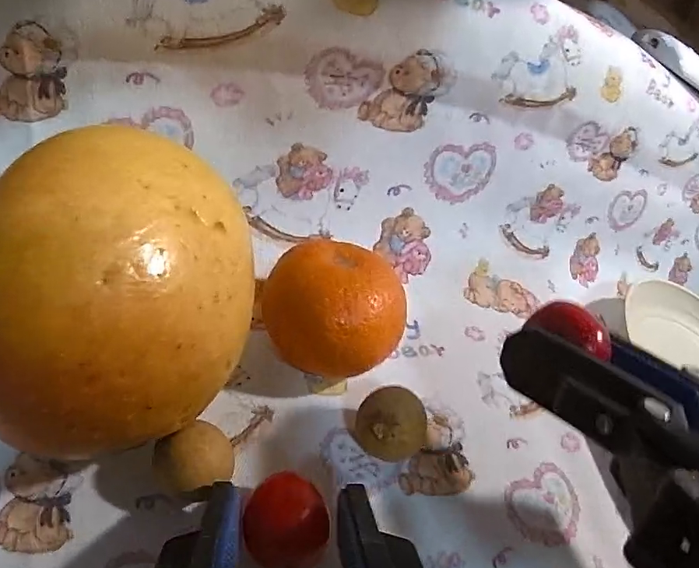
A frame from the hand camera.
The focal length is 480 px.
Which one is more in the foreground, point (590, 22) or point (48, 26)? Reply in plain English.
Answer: Point (48, 26) sits closer.
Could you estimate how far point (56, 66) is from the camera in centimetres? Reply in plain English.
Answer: The depth is 12.0 cm.
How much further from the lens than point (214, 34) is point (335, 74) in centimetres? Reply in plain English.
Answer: Point (335, 74) sits 2.6 cm further back.
